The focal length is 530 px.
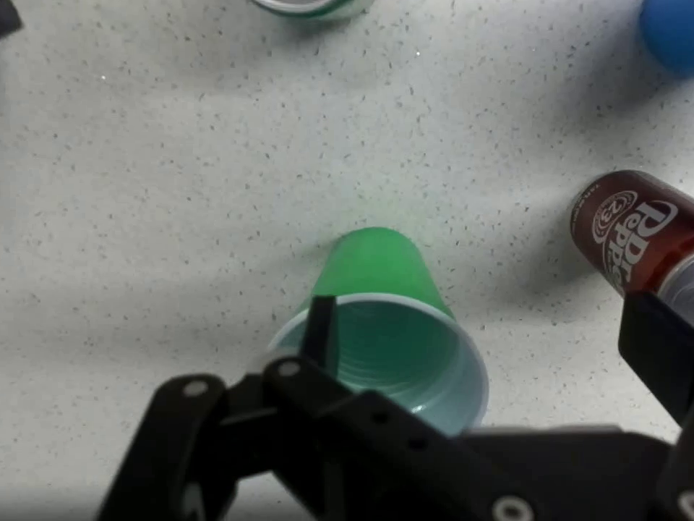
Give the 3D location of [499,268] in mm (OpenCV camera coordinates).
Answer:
(93, 5, 318)

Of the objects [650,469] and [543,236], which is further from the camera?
[543,236]

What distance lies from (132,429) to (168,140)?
0.212 meters

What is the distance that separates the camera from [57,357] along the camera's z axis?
36.7 centimetres

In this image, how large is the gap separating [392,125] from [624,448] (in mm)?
229

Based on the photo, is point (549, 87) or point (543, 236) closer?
point (549, 87)

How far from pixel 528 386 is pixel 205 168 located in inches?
9.75

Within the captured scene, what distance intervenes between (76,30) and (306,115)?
124mm

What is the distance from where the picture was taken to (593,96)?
276 millimetres

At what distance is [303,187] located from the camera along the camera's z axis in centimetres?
30.8

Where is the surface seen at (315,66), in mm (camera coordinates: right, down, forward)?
(-16, -102, 282)

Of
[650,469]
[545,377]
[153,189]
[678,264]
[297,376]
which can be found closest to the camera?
[650,469]

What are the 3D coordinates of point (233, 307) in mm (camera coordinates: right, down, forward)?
(-72, 30, 343)

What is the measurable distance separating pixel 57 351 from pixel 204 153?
0.175 m

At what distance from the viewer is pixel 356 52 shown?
27.7cm

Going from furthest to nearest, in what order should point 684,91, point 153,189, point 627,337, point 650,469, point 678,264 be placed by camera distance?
point 153,189 → point 684,91 → point 678,264 → point 627,337 → point 650,469

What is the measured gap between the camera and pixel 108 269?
33.9 cm

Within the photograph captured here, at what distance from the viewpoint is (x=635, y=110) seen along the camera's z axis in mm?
277

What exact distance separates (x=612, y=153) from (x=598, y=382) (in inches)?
6.09

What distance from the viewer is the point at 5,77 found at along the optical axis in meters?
0.296

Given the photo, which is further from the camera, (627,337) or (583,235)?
(583,235)

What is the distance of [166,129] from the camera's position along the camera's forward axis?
11.87 inches

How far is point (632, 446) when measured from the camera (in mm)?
89
